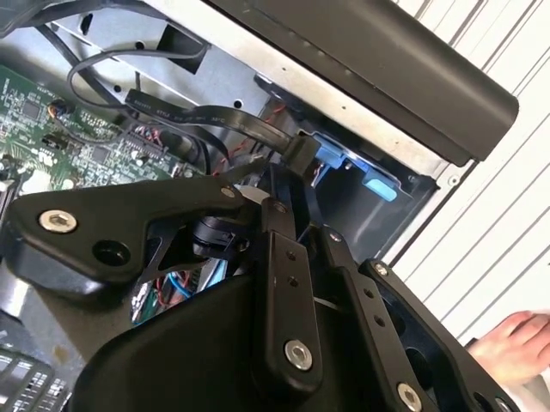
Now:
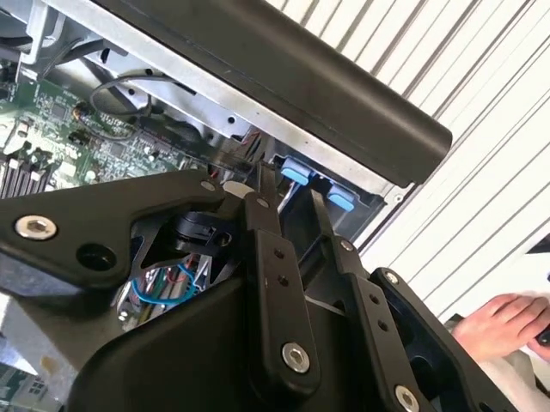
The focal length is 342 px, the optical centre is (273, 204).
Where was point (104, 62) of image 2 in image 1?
[85, 33]
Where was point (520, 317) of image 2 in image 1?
[538, 337]
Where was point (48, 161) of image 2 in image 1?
[18, 170]
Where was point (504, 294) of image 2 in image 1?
[519, 312]
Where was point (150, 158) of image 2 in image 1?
[139, 163]
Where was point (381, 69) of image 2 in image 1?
hidden
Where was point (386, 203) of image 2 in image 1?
[438, 188]
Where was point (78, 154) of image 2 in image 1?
[54, 161]
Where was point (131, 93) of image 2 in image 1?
[118, 90]
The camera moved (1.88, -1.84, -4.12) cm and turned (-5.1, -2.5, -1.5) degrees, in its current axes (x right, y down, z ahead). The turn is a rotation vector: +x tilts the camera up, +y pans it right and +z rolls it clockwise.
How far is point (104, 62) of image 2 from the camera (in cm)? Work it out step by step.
In image 1: (85, 33)
Lens distortion: small
Without the rotation = (85, 33) rotated by (5.1, 2.5, 1.5) degrees = (100, -7)
Parallax in y = -7 − 62 = -69 px
Pixels from centre = -7 − 204 = -211 px
Depth = (focal length × move down − pixels from centre × move ahead) ÷ parallax = (342 × (-1.84) − (-211) × (-4.12)) ÷ (-69) = (-629.28 − 869.32) ÷ (-69) = -1498.6 ÷ (-69) = 21.7 cm
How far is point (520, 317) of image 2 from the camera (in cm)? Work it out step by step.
In image 1: (538, 337)
Lens distortion: small
Without the rotation = (538, 337) rotated by (5.1, 2.5, 1.5) degrees = (551, 314)
Parallax in x = 551 − 520 = 31 px
Pixels from centre = 551 − 273 = 278 px
Depth = (focal length × move right − pixels from centre × move ahead) ÷ parallax = (342 × 1.88 − 278 × (-4.12)) ÷ 31 = (642.96 − (-1145.36)) ÷ 31 = 1788.32 ÷ 31 = 57.7 cm
